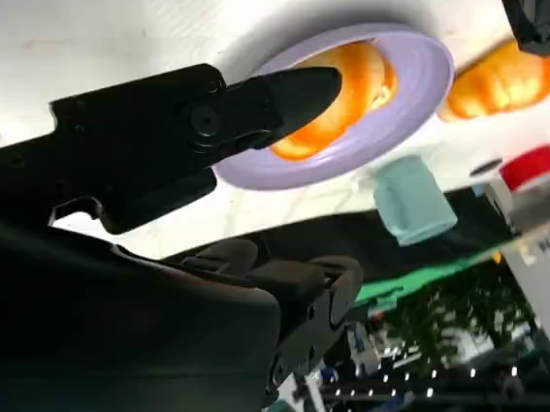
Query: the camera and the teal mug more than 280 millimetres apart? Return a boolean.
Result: True
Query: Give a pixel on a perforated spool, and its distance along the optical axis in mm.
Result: I can't answer that: there isn't a perforated spool in the photo.
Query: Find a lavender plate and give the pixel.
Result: (404, 98)
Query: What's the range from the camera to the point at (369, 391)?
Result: 4388 millimetres from the camera.
